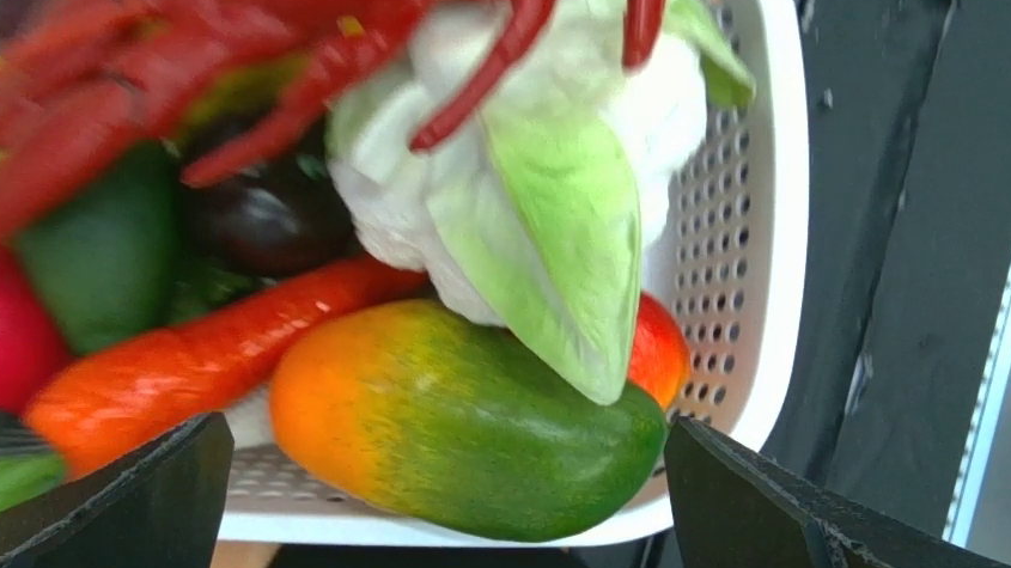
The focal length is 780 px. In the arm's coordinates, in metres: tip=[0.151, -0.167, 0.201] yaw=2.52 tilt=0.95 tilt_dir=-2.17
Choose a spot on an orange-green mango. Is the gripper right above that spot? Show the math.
Orange-green mango: at (468, 427)
Where the gripper would land: (456, 428)
Offset right in the image ≈ 0.004 m
Offset up in the image ≈ 0.000 m
Image right, in the arm's axes = (cos(yaw), sin(yaw)) = (cos(2.52), sin(2.52)) = (-0.813, 0.582)
Image up, in the arm's axes = (-sin(yaw), cos(yaw)) = (-0.582, -0.813)
Move = offset right × image right + offset up × image up = 0.004 × (-0.813, 0.582) + 0.000 × (-0.582, -0.813) = (-0.003, 0.002) m
New position = tip + move = (0.151, -0.167) + (-0.003, 0.002) = (0.148, -0.165) m
Length of the move = √((-0.003)² + 0.002²) = 0.004 m
Lined up (within 0.02 m)? 0.004 < 0.02, so yes
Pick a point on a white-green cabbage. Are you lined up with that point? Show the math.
White-green cabbage: at (519, 176)
Where the gripper would land: (456, 428)
Offset right in the image ≈ 0.015 m
Offset up in the image ≈ 0.061 m
Image right, in the arm's axes = (cos(yaw), sin(yaw)) = (cos(2.52), sin(2.52)) = (-0.813, 0.582)
Image up, in the arm's axes = (-sin(yaw), cos(yaw)) = (-0.582, -0.813)
Move = offset right × image right + offset up × image up = 0.015 × (-0.813, 0.582) + 0.061 × (-0.582, -0.813) = (-0.048, -0.041) m
New position = tip + move = (0.151, -0.167) + (-0.048, -0.041) = (0.103, -0.208) m
Length of the move = √((-0.048)² + (-0.041)²) = 0.063 m
Lined up (within 0.02 m)? 0.063 ≥ 0.02, so no
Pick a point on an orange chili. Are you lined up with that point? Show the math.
Orange chili: at (196, 364)
Where the gripper would land: (456, 428)
Offset right in the image ≈ -0.083 m
Offset up in the image ≈ 0.018 m
Image right, in the arm's axes = (cos(yaw), sin(yaw)) = (cos(2.52), sin(2.52)) = (-0.813, 0.582)
Image up, in the arm's axes = (-sin(yaw), cos(yaw)) = (-0.582, -0.813)
Move = offset right × image right + offset up × image up = -0.083 × (-0.813, 0.582) + 0.018 × (-0.582, -0.813) = (0.057, -0.063) m
New position = tip + move = (0.151, -0.167) + (0.057, -0.063) = (0.208, -0.230) m
Length of the move = √(0.057² + (-0.063)²) = 0.085 m
Lined up (within 0.02 m)? 0.085 ≥ 0.02, so no
